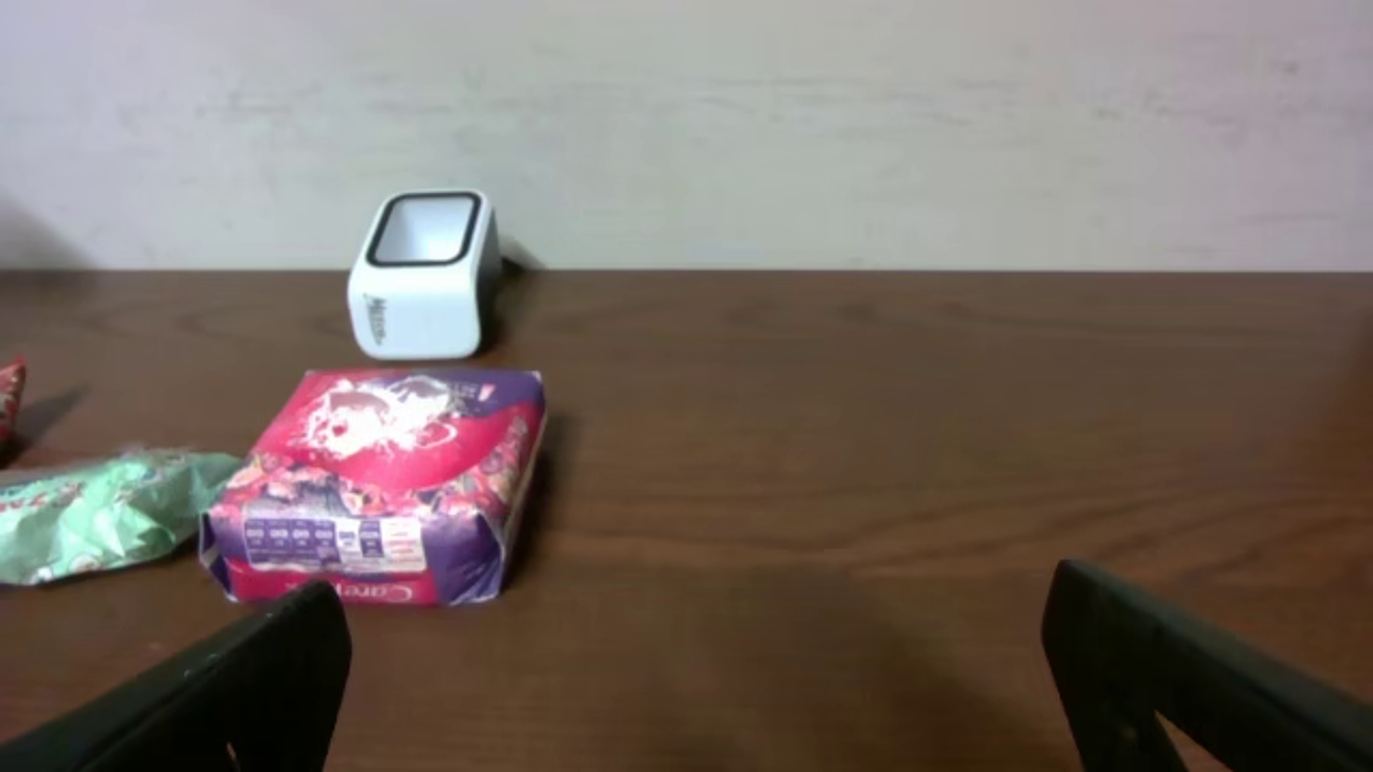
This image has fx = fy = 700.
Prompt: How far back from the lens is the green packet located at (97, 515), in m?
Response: 0.305 metres

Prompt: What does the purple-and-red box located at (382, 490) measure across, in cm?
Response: 12.3 centimetres

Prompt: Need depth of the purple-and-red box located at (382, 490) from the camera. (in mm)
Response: 284 millimetres

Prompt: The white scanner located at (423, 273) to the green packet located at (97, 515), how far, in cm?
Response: 22.0 centimetres

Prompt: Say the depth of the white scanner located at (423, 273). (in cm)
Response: 45.8 centimetres

